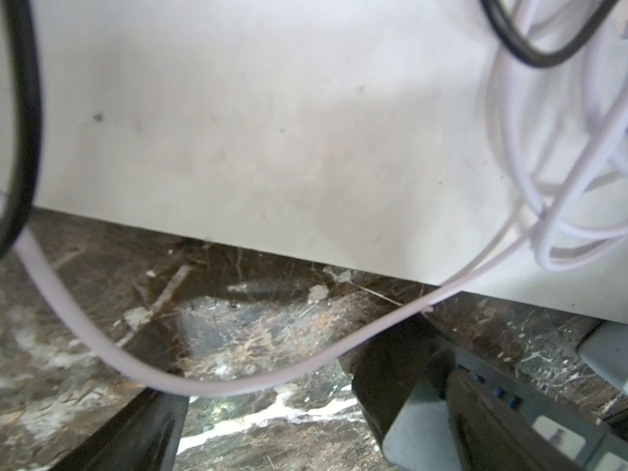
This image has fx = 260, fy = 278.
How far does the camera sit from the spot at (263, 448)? Approximately 5.2 inches.
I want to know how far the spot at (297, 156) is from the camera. Approximately 2.8 inches.
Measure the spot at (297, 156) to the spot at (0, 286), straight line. Approximately 3.7 inches.
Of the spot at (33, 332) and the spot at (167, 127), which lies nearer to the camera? The spot at (167, 127).
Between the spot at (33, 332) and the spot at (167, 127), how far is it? Approximately 3.1 inches.
